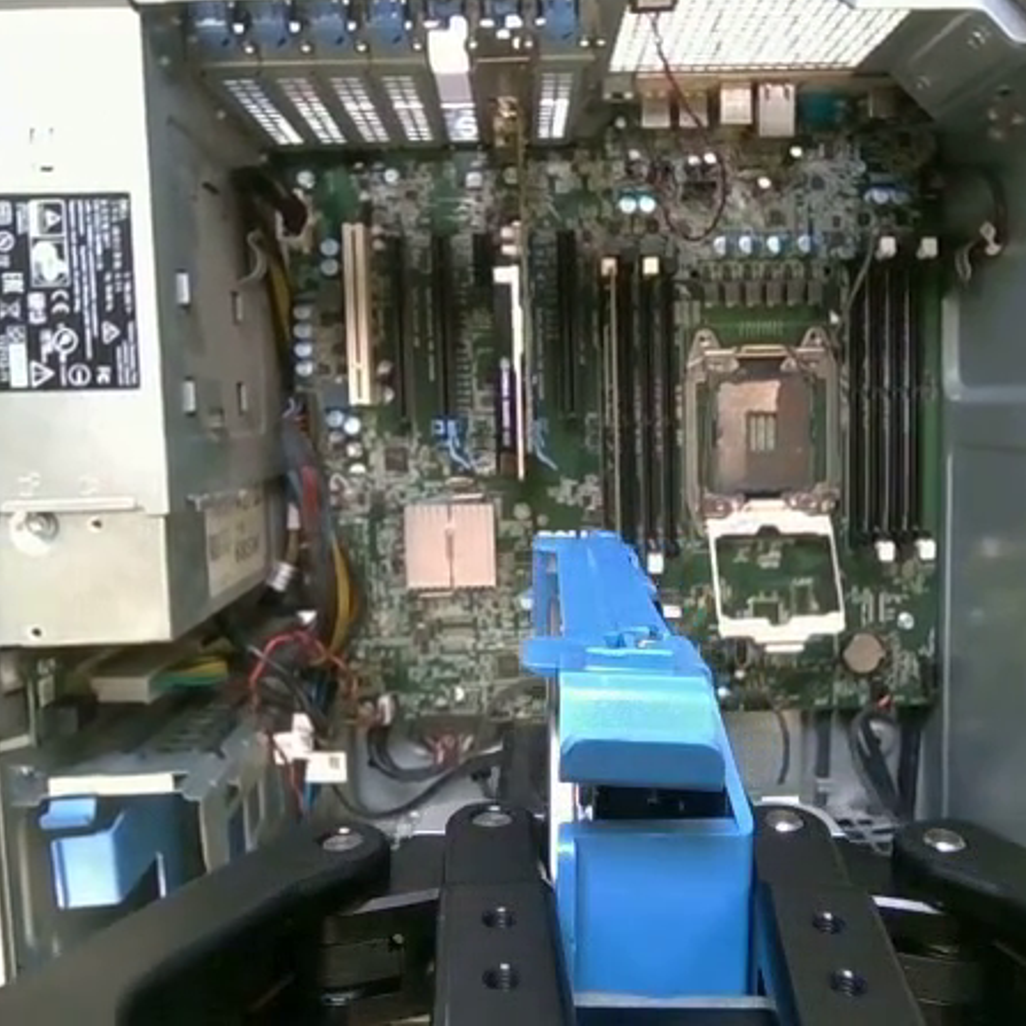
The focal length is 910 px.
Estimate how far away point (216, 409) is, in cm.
36.0
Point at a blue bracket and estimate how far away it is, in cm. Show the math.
Pixel: (641, 726)
Opposite edges: (558, 776), (731, 752)
Size in pixels = sqrt((731 - 558)^2 + (776 - 752)^2) = 175 px
True size ≈ 2.1 cm
Depth = focal length * true size / size in pixels = 910 * 2.1 / 175 = 10.9 cm
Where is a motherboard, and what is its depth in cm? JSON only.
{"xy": [662, 336], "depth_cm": 45.1}
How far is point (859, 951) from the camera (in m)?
0.087
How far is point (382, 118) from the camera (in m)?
0.400
